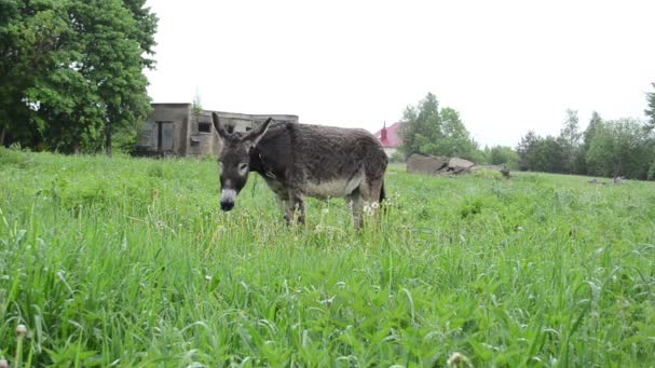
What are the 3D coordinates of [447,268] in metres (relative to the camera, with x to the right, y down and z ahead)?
(0.91, 0.64, 4.08)

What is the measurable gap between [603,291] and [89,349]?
3125 millimetres

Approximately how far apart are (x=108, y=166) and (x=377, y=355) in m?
15.0

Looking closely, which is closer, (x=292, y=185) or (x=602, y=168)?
(x=292, y=185)

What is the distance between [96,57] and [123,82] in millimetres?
2256

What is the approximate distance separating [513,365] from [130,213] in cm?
550

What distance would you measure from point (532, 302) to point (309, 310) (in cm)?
146

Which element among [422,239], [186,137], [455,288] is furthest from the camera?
[186,137]

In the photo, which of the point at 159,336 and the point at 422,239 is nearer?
the point at 159,336

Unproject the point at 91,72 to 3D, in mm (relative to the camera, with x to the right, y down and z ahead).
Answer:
(-14655, -6892, 33383)

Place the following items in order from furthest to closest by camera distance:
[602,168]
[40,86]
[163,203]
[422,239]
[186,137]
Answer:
[602,168] → [186,137] → [40,86] → [163,203] → [422,239]

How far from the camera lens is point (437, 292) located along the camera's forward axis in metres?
3.63

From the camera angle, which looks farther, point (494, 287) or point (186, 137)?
point (186, 137)

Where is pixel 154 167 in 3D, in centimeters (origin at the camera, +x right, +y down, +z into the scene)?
(-488, -46, 1521)

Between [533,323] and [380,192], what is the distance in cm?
588

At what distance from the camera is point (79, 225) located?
4327 millimetres

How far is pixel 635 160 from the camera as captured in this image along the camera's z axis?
62.7 meters

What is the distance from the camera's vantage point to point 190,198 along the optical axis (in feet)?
29.1

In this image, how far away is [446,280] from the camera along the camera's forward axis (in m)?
3.90

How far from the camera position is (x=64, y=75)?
3037cm

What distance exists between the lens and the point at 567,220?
7.74 metres

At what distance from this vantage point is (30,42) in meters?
29.2

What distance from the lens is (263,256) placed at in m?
4.24
